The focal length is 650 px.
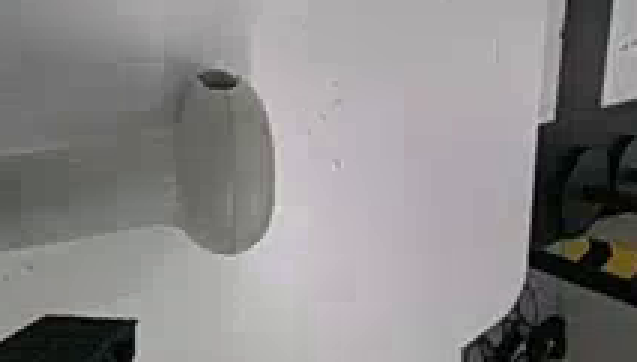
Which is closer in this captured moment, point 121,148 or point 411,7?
point 121,148

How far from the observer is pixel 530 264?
1.506 metres

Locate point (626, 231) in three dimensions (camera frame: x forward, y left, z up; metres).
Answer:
(2.271, -1.114, -0.185)

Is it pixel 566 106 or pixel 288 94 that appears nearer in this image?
pixel 288 94

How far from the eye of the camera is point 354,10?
0.348 m

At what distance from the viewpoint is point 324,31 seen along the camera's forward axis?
338 mm

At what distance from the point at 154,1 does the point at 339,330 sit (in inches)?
8.98

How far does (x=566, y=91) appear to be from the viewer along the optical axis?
203.6cm

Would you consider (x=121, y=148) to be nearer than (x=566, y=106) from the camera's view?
Yes

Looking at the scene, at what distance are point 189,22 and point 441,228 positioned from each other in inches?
9.36

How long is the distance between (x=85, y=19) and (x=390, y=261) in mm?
242

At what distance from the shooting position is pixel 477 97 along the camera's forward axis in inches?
17.31

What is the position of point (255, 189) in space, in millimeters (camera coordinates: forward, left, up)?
(251, 23, -3)

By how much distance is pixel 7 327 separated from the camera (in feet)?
0.900

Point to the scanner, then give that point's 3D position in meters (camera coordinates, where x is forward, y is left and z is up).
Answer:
(228, 166), at (0.247, 0.033, 0.006)

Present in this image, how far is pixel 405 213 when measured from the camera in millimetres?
419

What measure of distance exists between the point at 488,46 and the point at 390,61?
9.8cm

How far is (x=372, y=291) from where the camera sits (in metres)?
0.418
